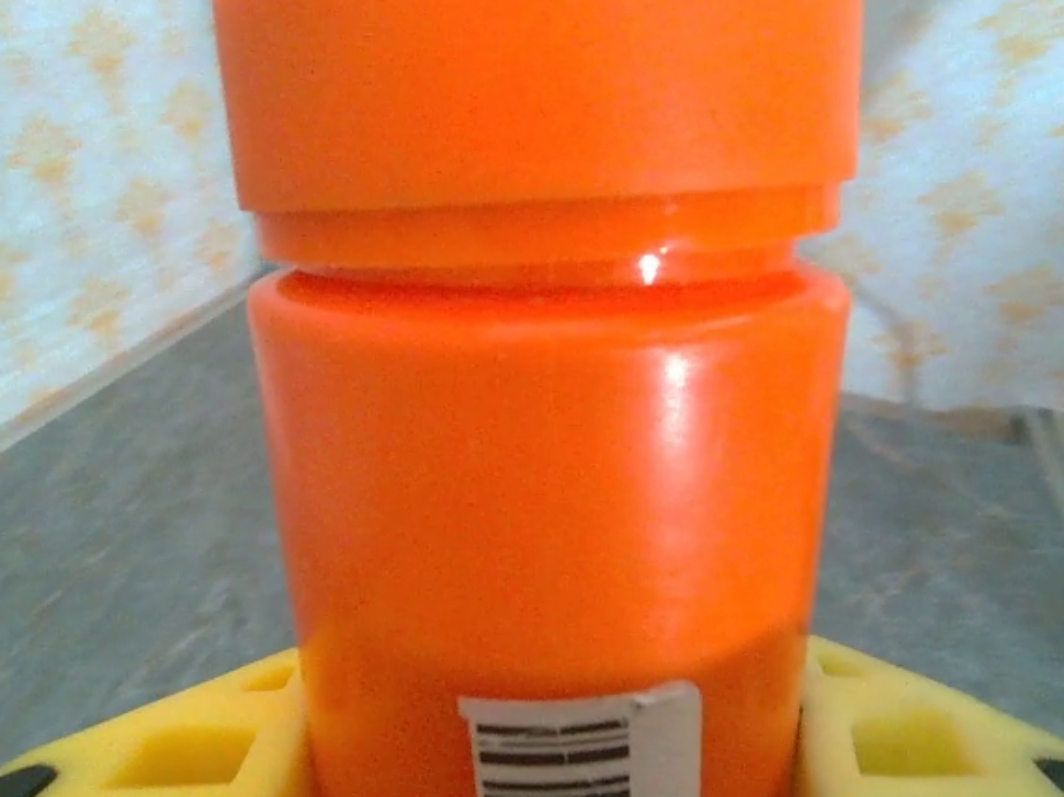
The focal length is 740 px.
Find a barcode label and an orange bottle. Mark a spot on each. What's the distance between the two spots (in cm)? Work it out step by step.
Barcode label: pixel (584, 775), depth ≈ 5.4 cm
Orange bottle: pixel (533, 181), depth ≈ 4.2 cm
Offset across the image ≈ 4.0 cm
Depth offset = 5.4 - 4.2 = 1.2 cm
Distance = √(offset across the image² + depth offset²) = √(4.0² + 1.2²) = 4.2 cm
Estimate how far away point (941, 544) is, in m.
0.473
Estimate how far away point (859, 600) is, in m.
0.430
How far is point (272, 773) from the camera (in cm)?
6.1
